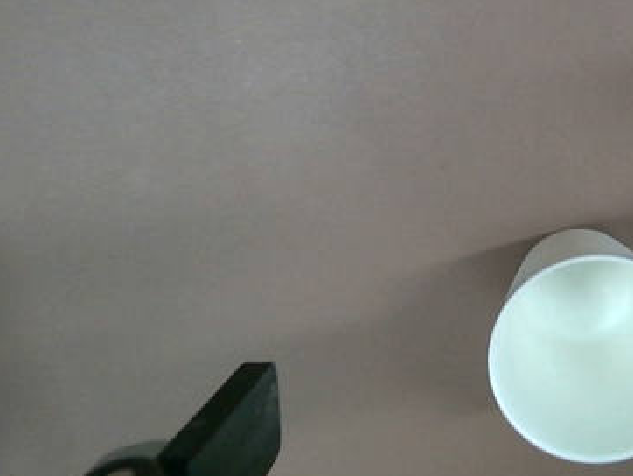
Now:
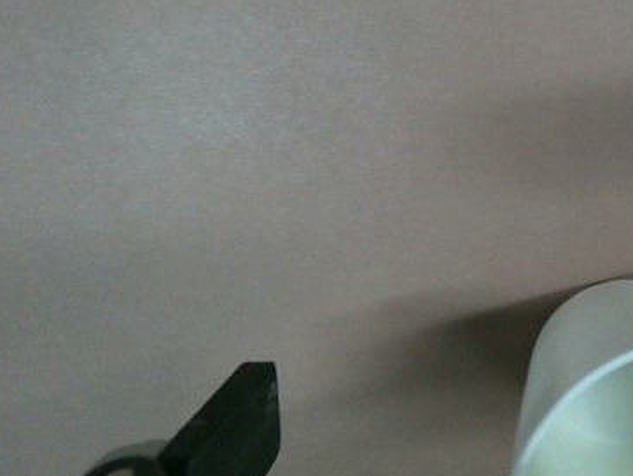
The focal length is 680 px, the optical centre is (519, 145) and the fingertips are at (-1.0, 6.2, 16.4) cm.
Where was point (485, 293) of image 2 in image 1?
[483, 239]
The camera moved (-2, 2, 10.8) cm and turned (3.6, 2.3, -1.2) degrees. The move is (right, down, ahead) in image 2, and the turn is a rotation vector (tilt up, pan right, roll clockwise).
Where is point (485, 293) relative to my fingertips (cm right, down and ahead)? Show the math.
Match in image 1: (483, 239)
Lens distortion: small
With the camera's turn undone = (483, 239) rotated by (-3.6, -2.3, 1.2) degrees = (453, 282)
Shift in x = 453 − 485 = -32 px
Pixels from centre = 453 − 519 = -66 px
Depth = (focal length × move right − pixels from centre × move ahead) / shift = (680 × (-2) − (-66) × 10.8) / (-32) = (-1360 − (-712.8)) / (-32) = -647.2 / (-32) = 20.2 cm
Right of the camera = (x − centre x) × depth / focal length = (485 − 519) × 20.2 / 680 = -1.0 cm
Down from the camera = (y − centre y) × depth / focal length = (293 − 145) × 20.2 / 680 = 4.4 cm
From the fingertips = (right, down, depth) − fingertips = (-1.0, 4.4, 20.2) − (-1.0, 6.2, 16.4) = (0.0, -1.8, 3.8) cm
Would the fingertips close on that exact spot? no
